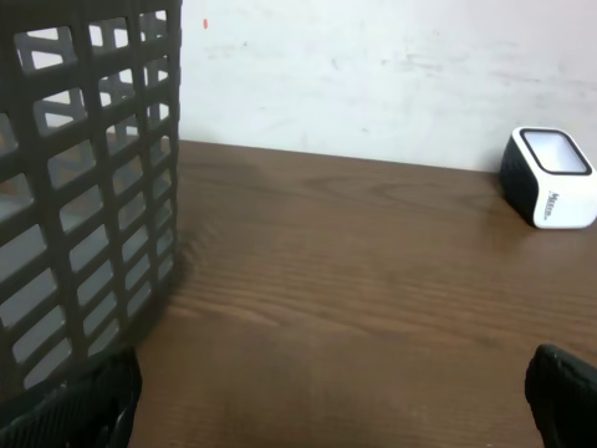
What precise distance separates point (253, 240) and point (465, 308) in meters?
0.212

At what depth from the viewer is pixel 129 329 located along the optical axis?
0.268 meters

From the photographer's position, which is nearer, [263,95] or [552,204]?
[552,204]

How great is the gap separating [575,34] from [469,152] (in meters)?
0.195

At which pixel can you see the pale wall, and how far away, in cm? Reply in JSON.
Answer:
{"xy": [428, 62], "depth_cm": 52.8}

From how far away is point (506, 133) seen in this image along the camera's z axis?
22.27 inches

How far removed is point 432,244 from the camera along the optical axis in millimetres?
425

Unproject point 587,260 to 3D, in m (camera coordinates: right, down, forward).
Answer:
(0.319, 0.041, 0.418)

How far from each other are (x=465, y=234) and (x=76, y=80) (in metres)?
0.401

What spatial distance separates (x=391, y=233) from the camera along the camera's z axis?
0.439 m

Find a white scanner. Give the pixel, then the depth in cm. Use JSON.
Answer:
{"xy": [554, 178], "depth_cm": 43.5}

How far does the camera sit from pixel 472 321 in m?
0.332

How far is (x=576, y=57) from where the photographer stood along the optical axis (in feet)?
1.639

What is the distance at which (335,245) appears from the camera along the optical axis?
41.3 centimetres

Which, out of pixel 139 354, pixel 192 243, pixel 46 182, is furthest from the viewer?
pixel 192 243

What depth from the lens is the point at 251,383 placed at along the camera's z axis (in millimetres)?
275

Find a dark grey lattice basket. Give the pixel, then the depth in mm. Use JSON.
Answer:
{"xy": [54, 187], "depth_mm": 168}

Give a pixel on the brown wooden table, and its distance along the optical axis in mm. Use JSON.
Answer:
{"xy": [363, 286], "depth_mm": 363}

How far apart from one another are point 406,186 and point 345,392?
332 millimetres

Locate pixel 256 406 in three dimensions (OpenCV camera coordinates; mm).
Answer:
(-26, 117, 262)

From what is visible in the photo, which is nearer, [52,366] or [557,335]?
[52,366]
